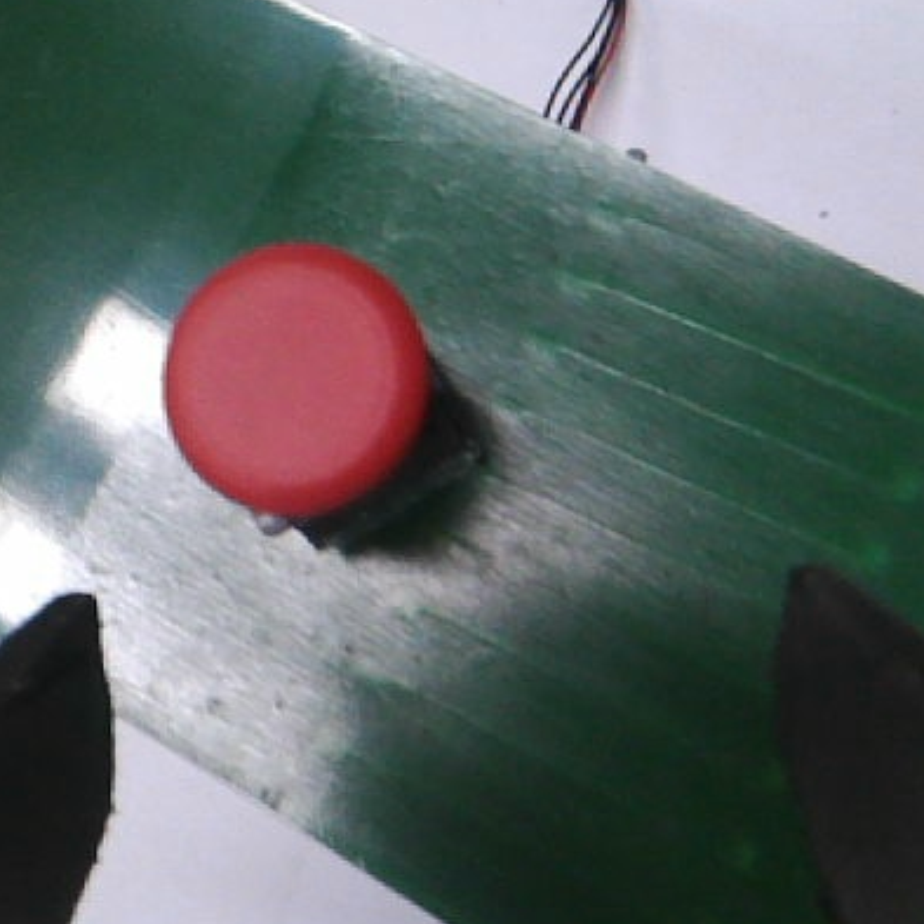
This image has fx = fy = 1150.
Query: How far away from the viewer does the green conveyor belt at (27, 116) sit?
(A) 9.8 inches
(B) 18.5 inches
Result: A
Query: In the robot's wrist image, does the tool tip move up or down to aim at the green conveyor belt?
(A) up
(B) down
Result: A
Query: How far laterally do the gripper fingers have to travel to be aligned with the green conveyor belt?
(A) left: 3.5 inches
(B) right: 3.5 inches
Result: A
